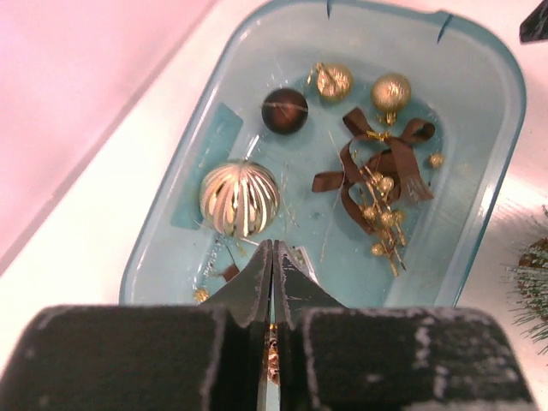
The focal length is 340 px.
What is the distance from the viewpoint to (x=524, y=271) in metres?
0.291

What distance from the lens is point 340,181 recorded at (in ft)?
1.037

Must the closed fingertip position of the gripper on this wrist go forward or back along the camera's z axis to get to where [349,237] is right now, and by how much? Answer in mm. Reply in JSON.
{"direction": "forward", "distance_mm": 183}

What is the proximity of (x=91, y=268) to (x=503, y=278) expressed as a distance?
0.446m

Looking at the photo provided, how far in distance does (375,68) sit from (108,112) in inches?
13.05

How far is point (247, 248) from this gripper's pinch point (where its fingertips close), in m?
0.210

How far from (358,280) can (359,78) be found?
8.23 inches

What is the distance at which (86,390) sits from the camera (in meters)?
0.029

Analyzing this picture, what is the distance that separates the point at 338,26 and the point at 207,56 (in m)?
0.180

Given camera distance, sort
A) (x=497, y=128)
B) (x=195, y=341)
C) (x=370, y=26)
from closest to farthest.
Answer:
1. (x=195, y=341)
2. (x=497, y=128)
3. (x=370, y=26)

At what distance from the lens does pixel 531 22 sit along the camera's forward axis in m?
0.200

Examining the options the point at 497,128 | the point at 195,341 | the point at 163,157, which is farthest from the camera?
the point at 163,157

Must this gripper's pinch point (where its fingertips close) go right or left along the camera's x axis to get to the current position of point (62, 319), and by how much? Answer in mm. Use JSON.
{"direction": "left", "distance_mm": 20}

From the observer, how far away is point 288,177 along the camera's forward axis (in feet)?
1.172

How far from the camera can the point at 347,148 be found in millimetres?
325

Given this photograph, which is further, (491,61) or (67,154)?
(67,154)

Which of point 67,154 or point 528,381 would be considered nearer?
point 528,381

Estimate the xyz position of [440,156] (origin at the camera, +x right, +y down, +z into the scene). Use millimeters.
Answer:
(158, -46, 318)

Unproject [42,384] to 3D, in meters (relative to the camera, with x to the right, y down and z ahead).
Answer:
(-0.021, 0.016, 0.029)

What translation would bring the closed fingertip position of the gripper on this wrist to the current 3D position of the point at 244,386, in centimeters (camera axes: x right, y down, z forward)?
(-0.3, 1.2, -9.5)

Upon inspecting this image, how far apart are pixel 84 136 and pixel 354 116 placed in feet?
1.103

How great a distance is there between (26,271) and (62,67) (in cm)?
26.6

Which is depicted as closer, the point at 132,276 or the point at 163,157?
the point at 132,276

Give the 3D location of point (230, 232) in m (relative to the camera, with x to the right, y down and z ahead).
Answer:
(-0.041, 0.026, 0.303)

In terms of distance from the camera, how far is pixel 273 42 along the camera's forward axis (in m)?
0.324

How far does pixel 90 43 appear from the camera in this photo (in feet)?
1.163

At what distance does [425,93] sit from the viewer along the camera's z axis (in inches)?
12.92
